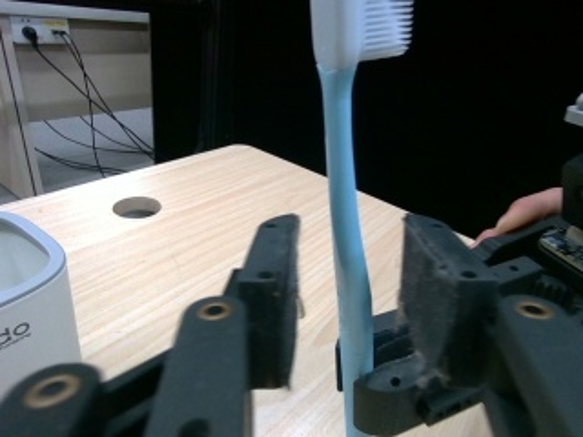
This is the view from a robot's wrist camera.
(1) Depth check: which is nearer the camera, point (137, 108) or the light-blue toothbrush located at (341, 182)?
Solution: light-blue toothbrush located at (341, 182)
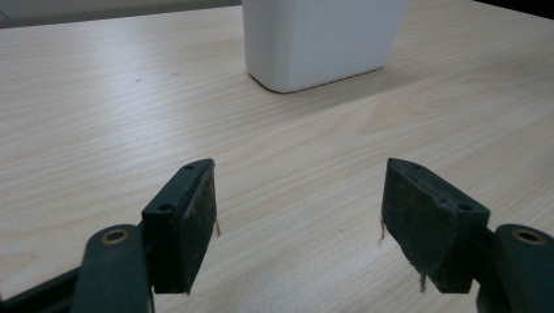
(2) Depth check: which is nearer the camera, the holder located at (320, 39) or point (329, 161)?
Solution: point (329, 161)
